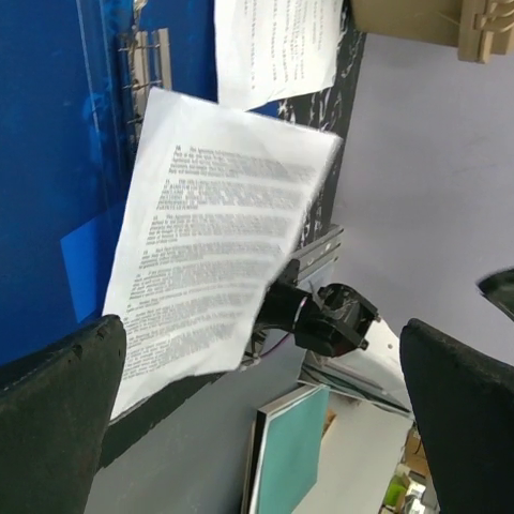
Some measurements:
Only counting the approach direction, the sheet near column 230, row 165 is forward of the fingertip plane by 0.213 m.
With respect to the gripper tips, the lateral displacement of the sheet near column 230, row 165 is 0.027 m left.
